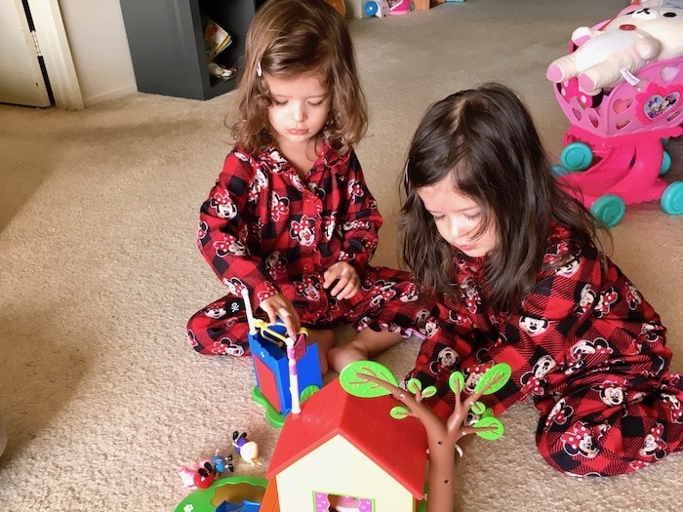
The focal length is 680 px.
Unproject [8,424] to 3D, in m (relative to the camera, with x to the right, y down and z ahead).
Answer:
(-0.46, 0.23, 0.94)

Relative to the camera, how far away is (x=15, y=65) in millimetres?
2049

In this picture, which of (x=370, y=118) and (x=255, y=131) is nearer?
(x=255, y=131)

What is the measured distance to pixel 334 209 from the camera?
3.57 ft

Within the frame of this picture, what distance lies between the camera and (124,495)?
0.83 meters

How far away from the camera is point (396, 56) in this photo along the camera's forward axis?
2398 millimetres

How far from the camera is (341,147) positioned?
1056 millimetres

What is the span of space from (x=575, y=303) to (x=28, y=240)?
1082mm

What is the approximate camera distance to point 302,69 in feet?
3.04

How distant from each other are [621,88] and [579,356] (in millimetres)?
648

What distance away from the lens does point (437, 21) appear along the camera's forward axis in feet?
9.32

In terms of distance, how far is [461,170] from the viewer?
769 mm

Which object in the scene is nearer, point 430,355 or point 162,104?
point 430,355

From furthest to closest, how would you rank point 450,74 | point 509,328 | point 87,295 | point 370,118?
point 450,74
point 370,118
point 87,295
point 509,328

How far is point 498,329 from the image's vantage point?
95cm

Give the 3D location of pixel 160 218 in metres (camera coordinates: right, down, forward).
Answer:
(-0.38, -0.08, 1.45)

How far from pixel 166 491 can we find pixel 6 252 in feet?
2.46

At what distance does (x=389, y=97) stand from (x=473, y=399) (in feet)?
4.85

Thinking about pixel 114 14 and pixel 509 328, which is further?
pixel 114 14

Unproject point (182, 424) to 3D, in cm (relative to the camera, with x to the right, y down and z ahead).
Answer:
(-22, 23, 93)

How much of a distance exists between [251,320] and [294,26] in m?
0.41

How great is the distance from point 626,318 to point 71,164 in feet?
4.51

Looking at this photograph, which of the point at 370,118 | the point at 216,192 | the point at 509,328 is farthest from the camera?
the point at 370,118
